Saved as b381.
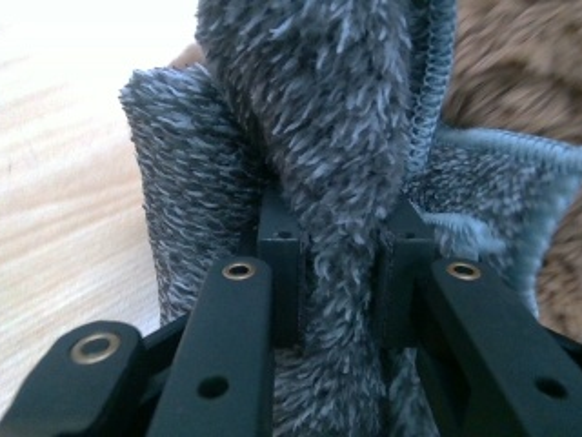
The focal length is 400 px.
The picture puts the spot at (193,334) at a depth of 61 millimetres.
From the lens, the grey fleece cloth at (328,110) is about 86 millimetres away.
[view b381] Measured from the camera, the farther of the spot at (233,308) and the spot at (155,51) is the spot at (155,51).
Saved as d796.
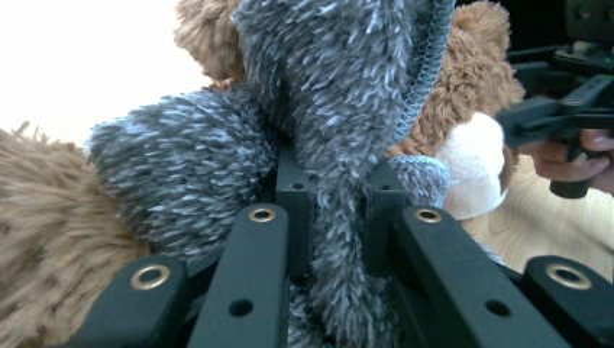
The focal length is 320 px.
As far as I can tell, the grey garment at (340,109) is 88 millimetres from the camera.
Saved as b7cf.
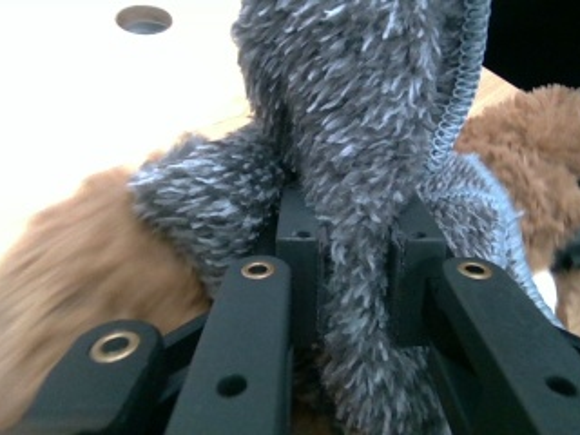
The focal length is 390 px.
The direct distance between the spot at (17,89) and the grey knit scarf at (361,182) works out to 308 millimetres.
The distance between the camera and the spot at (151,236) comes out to 108 millimetres.
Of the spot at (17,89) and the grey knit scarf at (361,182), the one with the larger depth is the spot at (17,89).
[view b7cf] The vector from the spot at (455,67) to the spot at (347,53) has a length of 41 millimetres.
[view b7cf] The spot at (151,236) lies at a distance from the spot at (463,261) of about 79 millimetres.
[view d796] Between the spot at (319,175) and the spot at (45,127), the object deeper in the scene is the spot at (45,127).
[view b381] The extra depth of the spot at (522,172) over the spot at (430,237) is 21 millimetres.
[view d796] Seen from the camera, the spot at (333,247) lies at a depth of 84 millimetres.
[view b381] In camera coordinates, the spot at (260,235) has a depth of 83 millimetres.
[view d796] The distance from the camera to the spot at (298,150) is 93 millimetres.
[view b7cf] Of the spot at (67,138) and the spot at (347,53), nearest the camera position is the spot at (347,53).
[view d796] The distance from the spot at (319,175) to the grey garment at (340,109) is 20 millimetres.
